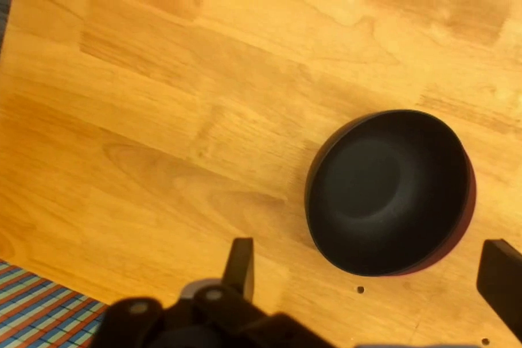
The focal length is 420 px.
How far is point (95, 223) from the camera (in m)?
0.54
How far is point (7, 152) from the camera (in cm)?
54.2
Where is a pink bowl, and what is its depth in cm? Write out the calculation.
Location: (461, 227)
Endpoints: (305, 208), (474, 179)
Apparent size = √((474 − 305)² + (208 − 179)²) = 171 px
True size ≈ 17.4 cm
Depth = focal length × true size ÷ apparent size = 420 × 17.4 ÷ 171 = 42.7 cm
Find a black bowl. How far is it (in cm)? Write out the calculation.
Location: (377, 189)
Endpoints: (384, 111), (395, 275)
Apparent size = √((395 − 384)² + (275 − 111)²) = 164 px
True size ≈ 17.0 cm
Depth = focal length × true size ÷ apparent size = 420 × 17.0 ÷ 164 = 43.5 cm
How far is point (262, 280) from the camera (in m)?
0.53
